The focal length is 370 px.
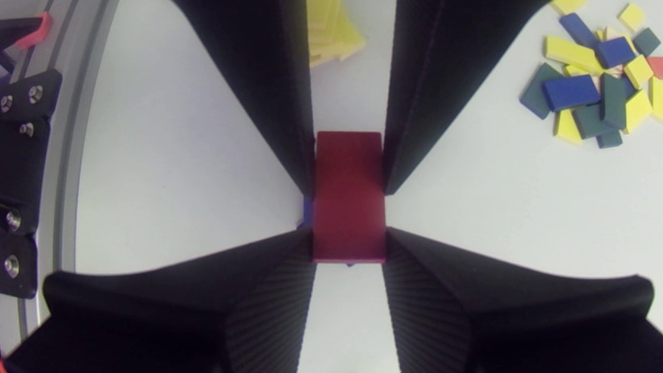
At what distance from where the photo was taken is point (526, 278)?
0.064 m

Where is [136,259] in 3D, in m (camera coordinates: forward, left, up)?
(0.208, 0.124, -0.049)

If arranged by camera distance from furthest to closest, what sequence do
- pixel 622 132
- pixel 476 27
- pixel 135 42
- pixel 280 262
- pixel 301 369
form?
pixel 135 42 → pixel 622 132 → pixel 301 369 → pixel 280 262 → pixel 476 27

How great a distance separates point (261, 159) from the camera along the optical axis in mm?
221

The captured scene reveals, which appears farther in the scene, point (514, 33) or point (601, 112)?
point (601, 112)

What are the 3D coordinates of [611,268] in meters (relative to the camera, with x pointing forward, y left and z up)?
(0.186, -0.180, -0.061)

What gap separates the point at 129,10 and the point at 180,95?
12.2 cm

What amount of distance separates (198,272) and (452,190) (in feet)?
0.555

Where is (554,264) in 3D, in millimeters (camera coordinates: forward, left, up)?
(191, -134, -52)

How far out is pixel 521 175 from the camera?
207mm

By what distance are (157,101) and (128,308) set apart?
0.221 m

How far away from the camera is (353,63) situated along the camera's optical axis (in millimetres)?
235

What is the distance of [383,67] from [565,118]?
13.0 cm

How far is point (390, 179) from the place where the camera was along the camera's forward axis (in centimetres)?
11.1

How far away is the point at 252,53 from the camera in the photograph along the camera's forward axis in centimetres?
6.6

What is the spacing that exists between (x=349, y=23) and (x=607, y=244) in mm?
229

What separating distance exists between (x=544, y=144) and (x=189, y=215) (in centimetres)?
23.0

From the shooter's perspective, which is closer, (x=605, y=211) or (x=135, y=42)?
(x=605, y=211)

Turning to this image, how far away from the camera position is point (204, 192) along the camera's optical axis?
0.711ft

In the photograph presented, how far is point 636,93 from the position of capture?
0.205 metres

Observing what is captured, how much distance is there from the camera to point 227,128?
227 millimetres

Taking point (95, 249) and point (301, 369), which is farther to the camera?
point (95, 249)

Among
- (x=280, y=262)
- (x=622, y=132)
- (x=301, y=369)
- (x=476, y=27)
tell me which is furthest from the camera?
(x=622, y=132)
